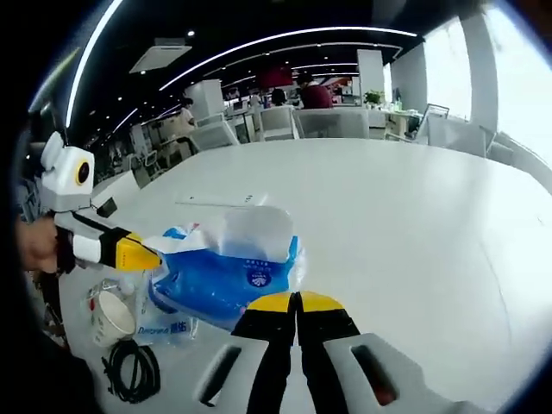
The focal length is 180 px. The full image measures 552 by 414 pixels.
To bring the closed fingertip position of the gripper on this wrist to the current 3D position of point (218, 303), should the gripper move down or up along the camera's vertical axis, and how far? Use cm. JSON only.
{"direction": "down", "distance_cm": 2.2}

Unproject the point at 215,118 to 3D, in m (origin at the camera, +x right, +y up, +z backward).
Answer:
(-1.179, 1.448, -2.408)

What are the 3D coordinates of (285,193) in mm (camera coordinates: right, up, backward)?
(-11, 41, -428)

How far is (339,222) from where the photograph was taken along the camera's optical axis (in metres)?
0.318

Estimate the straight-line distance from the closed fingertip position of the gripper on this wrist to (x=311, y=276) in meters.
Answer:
0.110

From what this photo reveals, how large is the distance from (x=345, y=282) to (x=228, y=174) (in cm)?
52.4

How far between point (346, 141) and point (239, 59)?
206.52 inches

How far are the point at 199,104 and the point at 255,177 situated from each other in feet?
15.926

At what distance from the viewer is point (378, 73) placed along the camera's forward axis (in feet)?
11.199

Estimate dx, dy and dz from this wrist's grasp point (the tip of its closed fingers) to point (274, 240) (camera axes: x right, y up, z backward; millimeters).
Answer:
(-24, 33, -13)

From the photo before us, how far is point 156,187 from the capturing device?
0.666 meters

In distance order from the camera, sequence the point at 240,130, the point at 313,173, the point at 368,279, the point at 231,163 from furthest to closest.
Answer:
the point at 240,130 → the point at 231,163 → the point at 313,173 → the point at 368,279

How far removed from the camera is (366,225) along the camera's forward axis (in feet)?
0.983

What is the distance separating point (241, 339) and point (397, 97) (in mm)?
5219

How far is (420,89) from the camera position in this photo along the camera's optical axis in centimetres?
244.5

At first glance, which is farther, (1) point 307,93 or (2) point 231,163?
(1) point 307,93

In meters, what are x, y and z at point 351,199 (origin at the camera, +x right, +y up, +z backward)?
(0.129, 0.024, -0.372)

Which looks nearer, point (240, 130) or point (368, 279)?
point (368, 279)

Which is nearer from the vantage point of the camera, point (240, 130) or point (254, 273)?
point (254, 273)

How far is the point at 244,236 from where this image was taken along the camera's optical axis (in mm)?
141

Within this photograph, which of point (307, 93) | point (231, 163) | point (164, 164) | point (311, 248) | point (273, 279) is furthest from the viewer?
point (164, 164)

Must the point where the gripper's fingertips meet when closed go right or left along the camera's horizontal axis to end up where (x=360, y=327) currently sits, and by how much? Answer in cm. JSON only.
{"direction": "right", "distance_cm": 6.6}

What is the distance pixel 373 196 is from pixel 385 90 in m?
5.145

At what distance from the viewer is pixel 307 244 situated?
0.283m

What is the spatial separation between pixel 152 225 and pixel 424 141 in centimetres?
180.5

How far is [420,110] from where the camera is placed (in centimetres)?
267.1

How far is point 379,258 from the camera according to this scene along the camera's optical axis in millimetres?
236
